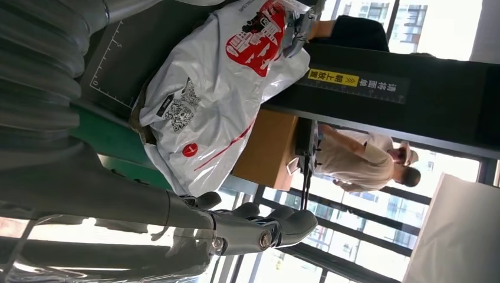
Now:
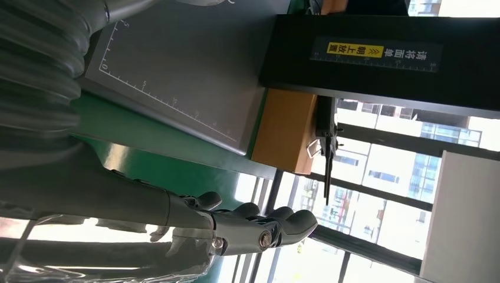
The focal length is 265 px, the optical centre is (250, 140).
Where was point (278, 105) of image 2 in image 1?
[261, 123]
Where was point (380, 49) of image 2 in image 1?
[356, 78]
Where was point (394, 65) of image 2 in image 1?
[367, 94]
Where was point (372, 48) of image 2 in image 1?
[349, 77]
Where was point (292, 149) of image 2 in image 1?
[272, 166]
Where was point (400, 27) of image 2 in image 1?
[375, 61]
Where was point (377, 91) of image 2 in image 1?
[352, 116]
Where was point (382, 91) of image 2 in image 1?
[356, 117]
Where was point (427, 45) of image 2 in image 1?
[397, 79]
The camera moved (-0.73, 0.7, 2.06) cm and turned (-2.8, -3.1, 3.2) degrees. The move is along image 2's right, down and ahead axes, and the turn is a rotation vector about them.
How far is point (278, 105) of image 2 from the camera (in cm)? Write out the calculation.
In image 1: (261, 123)
Lens distortion: small
With the camera's turn undone = (261, 123) rotated by (2.8, 3.1, -3.2) degrees = (274, 109)
Disparity in x = 274 - 278 = -4 px, too small to triangulate
Depth ~ 63.5 cm
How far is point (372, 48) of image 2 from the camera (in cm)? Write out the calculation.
In image 1: (349, 77)
Lens distortion: small
With the camera's turn undone = (349, 77) rotated by (2.8, 3.1, -3.2) degrees = (363, 56)
Disparity in x = 363 - 372 = -9 px, too small to triangulate
Depth ~ 43.3 cm
